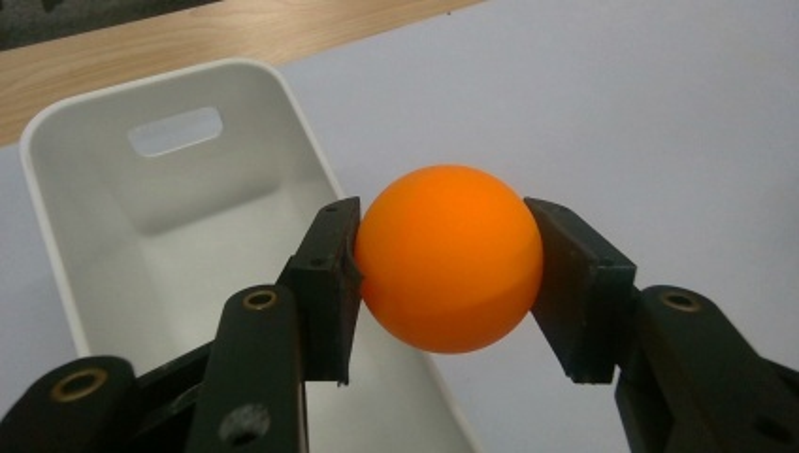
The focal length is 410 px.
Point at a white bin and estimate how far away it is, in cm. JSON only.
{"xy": [181, 182], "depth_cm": 21.6}
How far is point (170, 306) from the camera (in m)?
0.220
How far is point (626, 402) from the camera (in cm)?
7.4
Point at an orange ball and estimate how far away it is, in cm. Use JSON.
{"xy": [447, 242], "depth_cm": 8.4}
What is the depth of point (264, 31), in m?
0.338
